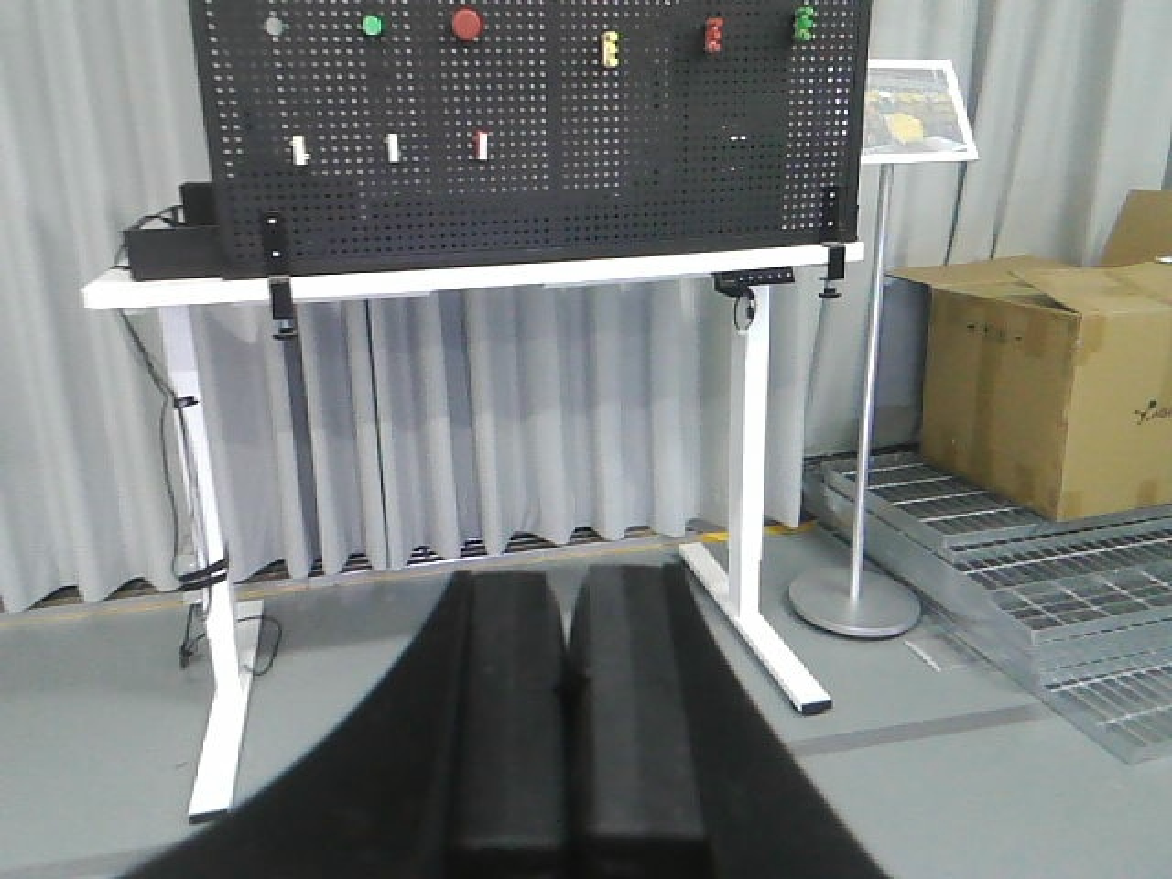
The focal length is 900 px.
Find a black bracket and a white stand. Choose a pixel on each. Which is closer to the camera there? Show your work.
Black bracket: pixel (275, 237), depth ≈ 128.6 cm
White stand: pixel (828, 596), depth ≈ 201.8 cm
Compare the depths: 128.6 < 201.8
Answer: black bracket
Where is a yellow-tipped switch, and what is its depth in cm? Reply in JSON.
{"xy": [608, 35], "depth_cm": 130.5}
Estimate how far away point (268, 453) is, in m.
2.071
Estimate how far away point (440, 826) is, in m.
0.071
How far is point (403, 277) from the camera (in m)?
1.326
